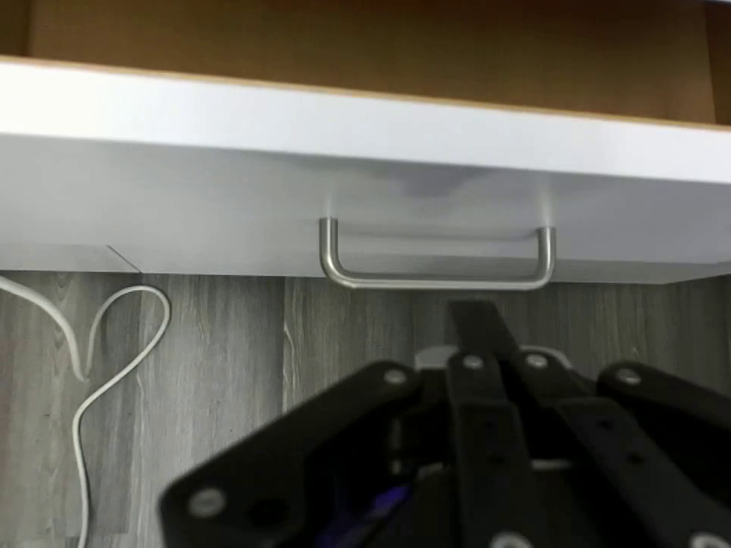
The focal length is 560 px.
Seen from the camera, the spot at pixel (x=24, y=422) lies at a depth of 830 millimeters.
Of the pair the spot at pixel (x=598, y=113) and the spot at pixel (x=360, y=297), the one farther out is the spot at pixel (x=360, y=297).
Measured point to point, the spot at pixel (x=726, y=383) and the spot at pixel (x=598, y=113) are 1048 millimeters apart.
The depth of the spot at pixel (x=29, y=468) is 822 millimeters.
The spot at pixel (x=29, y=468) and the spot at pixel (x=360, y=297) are 560 millimeters apart.
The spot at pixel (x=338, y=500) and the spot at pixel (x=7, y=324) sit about 912 millimeters from each other.
